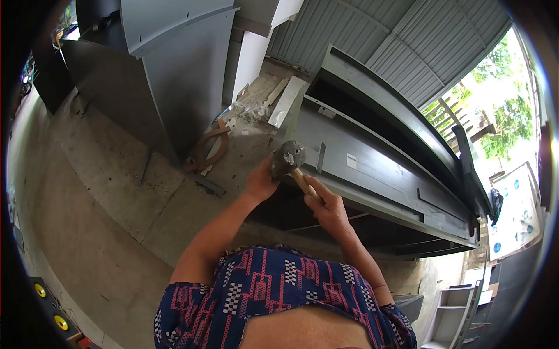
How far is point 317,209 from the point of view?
1.139 feet

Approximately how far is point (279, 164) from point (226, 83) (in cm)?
119.0

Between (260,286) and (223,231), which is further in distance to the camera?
(223,231)

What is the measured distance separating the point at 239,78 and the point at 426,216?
159.5 centimetres

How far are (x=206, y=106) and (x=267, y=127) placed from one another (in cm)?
60.5

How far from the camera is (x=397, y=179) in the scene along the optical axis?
0.613 m

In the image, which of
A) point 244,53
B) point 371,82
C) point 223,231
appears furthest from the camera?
point 244,53

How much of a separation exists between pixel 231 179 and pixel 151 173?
25.97 inches

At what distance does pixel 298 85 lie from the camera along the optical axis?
6.155 ft

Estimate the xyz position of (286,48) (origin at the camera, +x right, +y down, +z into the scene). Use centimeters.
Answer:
(7.8, -152.1, 194.8)

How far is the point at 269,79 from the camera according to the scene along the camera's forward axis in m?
1.989

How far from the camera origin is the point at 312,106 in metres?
0.591

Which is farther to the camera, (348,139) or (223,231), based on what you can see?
(348,139)

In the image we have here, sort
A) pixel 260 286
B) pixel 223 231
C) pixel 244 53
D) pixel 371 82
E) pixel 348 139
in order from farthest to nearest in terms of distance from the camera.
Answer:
pixel 244 53 > pixel 371 82 > pixel 348 139 > pixel 223 231 > pixel 260 286

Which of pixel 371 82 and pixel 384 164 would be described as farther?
pixel 371 82

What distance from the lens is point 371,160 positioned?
0.591m

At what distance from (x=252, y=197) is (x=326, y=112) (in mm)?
384

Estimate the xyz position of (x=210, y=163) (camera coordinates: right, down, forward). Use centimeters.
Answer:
(-54.8, -2.1, 132.2)

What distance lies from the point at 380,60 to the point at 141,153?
107.21 inches

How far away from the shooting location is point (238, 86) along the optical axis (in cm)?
144.7

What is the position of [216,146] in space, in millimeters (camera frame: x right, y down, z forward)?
(-523, -157, 1380)

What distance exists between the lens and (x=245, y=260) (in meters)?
0.243

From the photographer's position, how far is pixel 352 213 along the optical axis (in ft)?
1.886
